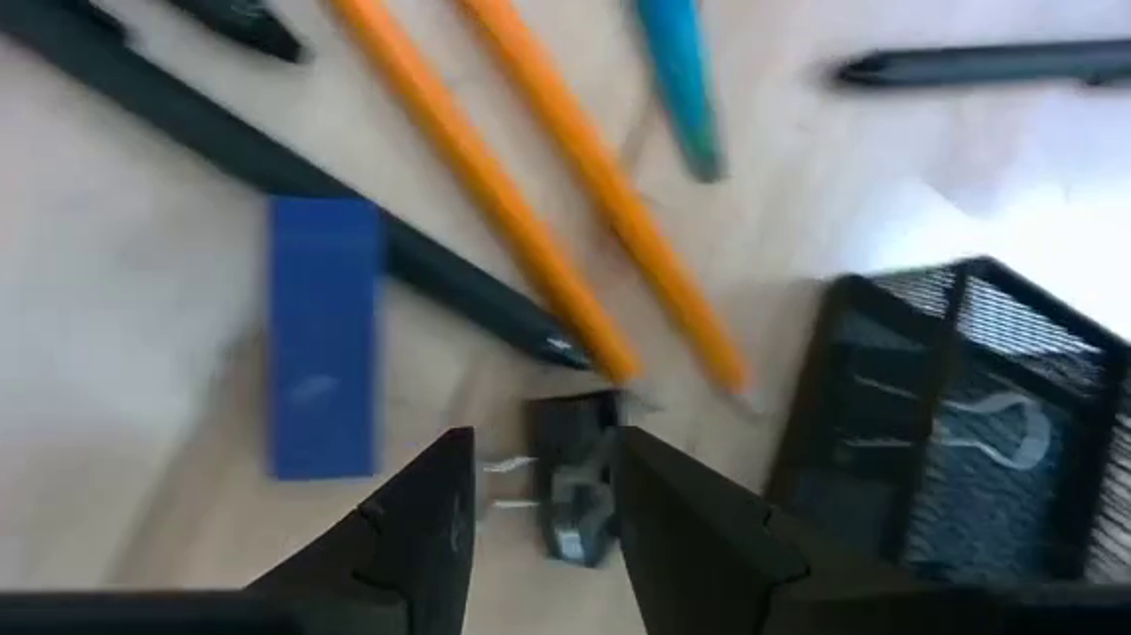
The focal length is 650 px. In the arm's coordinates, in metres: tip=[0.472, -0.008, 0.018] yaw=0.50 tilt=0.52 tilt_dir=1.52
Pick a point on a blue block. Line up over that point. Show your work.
Blue block: pixel (322, 338)
Where the gripper would land: (512, 452)
Gap right in the picture ≈ -0.040 m
Gap up in the picture ≈ 0.021 m
Picture right, in the arm's axes = (cos(yaw), sin(yaw)) = (cos(0.50), sin(0.50)) = (0.878, 0.479)
Picture up, in the arm's axes = (-sin(yaw), cos(yaw)) = (-0.479, 0.878)
Move = gap right · picture right + gap up · picture up = -0.040 · (0.878, 0.479) + 0.021 · (-0.479, 0.878) = (-0.045, -0.001) m
Goal = tip + move = (0.472, -0.008) + (-0.045, -0.001) = (0.427, -0.009) m
Length of the move = √((-0.045)² + (-0.001)²) = 0.045 m
Lined up to begin with (within 0.02 m)? 0.045 ≥ 0.02, so no
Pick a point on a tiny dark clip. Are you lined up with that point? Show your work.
Tiny dark clip: pixel (573, 484)
Where the gripper would land: (512, 452)
Gap right in the picture ≈ 0.009 m
Gap up in the picture ≈ -0.006 m
Picture right, in the arm's axes = (cos(yaw), sin(yaw)) = (cos(0.50), sin(0.50)) = (0.878, 0.479)
Picture up, in the arm's axes = (-sin(yaw), cos(yaw)) = (-0.479, 0.878)
Move = gap right · picture right + gap up · picture up = 0.009 · (0.878, 0.479) + (-0.006) · (-0.479, 0.878) = (0.011, -0.001) m
Goal = tip + move = (0.472, -0.008) + (0.011, -0.001) = (0.483, -0.009) m
Length of the move = √(0.011² + (-0.001)²) = 0.011 m
Lined up (within 0.02 m)? 0.011 < 0.02, so yes
